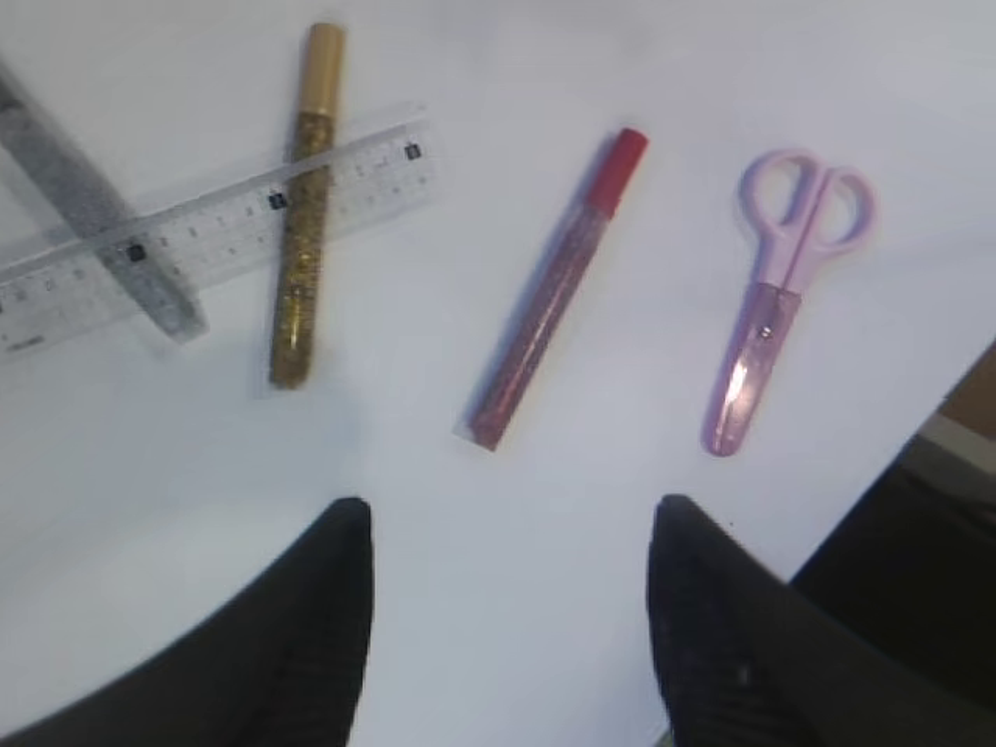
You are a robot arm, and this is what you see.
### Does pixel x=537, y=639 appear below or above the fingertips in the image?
below

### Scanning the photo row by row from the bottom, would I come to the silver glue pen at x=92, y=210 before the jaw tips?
no

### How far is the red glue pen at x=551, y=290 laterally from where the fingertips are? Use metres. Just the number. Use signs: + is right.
+0.016

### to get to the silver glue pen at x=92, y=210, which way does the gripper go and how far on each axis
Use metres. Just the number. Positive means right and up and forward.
(-0.144, +0.021, +0.165)

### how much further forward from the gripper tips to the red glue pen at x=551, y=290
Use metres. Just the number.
0.170

